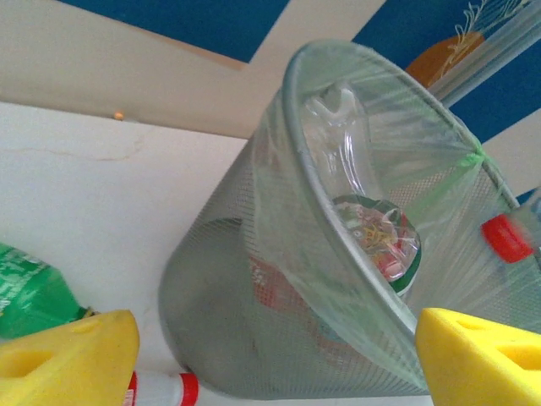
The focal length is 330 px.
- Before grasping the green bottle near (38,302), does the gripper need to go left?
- Yes.
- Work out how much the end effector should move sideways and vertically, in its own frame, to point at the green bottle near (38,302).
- 18.1 cm left / 10.6 cm down.
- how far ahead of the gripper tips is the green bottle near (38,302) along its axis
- 12.4 cm.
